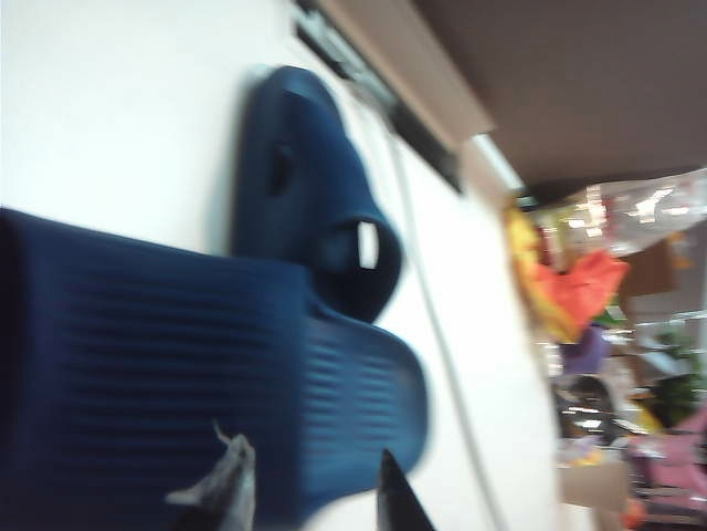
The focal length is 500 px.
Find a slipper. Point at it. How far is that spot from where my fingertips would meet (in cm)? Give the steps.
Where the fingertips would meet: pixel (314, 468), depth: about 9.5 cm
Slipper: pixel (305, 201), depth: about 27.6 cm
Forward = object depth - fingertip depth = 27.6 - 9.5 = 18.1 cm
Right of the fingertips: about -2.2 cm
Down from the fingertips: about -7.4 cm
Straight-line distance = sqrt(forward^2 + right^2 + down^2) = sqrt(18.1^2 + (-2.2)^2 + (-7.4)^2) = 19.7 cm
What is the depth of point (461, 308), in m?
0.606
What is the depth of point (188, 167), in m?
0.278
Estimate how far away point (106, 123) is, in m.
0.240
